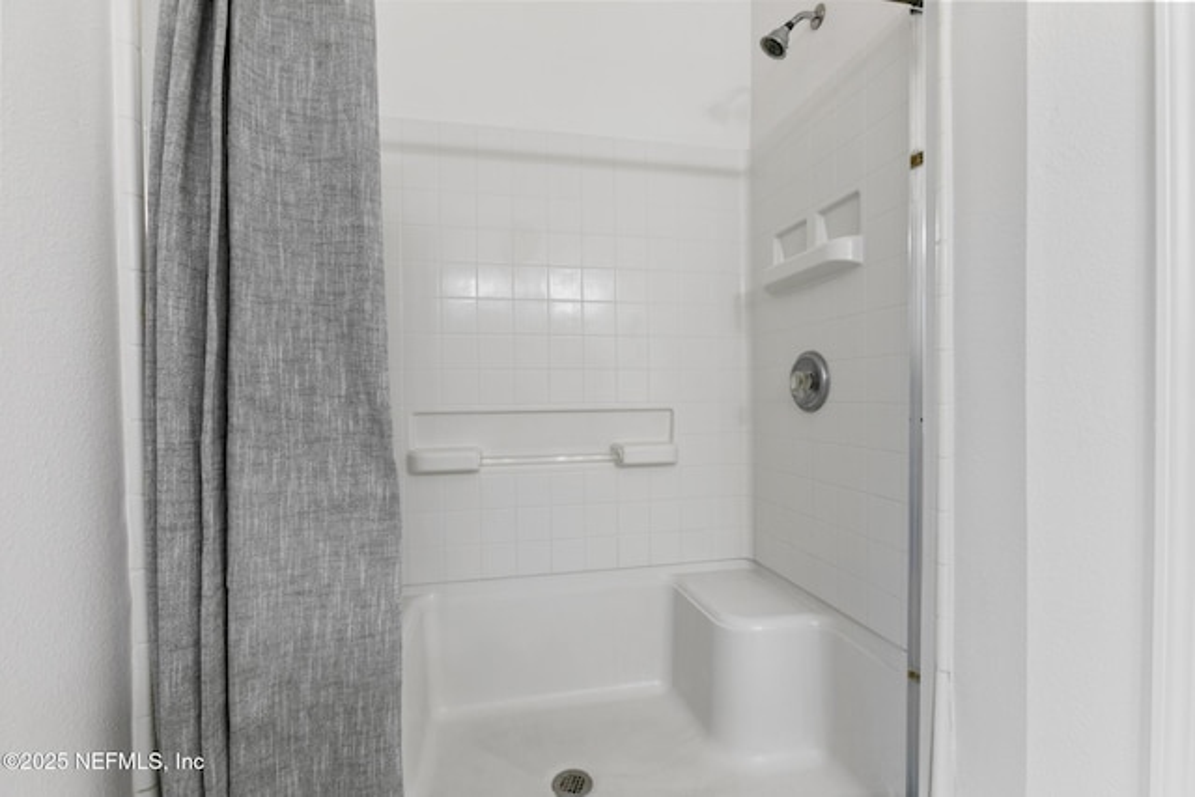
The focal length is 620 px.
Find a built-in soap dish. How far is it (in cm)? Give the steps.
Location: (816, 247)
Edge pixels: (764, 286), (859, 213)
Size in pixels = √((859 - 764)² + (286 - 213)²) = 120 px
Real size ≈ 26.0 cm
Distance = focal length × real size / size in pixels = 620 × 26.0 / 120 = 134.3 cm
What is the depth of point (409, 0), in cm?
149.7
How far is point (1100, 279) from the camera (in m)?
0.714
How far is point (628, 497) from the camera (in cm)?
159.6
